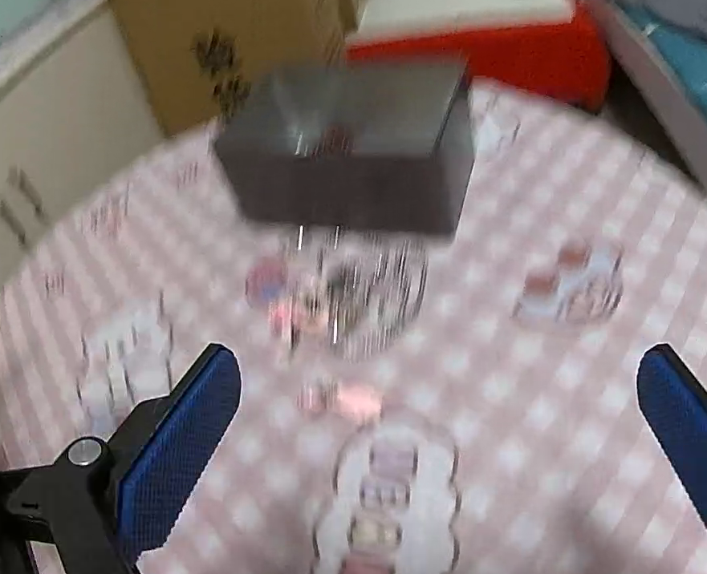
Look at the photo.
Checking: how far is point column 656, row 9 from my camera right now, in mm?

Around 937 mm.

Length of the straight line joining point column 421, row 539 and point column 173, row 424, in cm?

Around 14 cm.

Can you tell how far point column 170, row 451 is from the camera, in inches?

Around 3 in.

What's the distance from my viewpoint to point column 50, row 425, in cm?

Around 26 cm.

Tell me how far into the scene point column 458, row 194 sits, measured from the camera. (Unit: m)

Around 0.28 m.

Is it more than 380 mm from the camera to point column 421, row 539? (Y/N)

N.

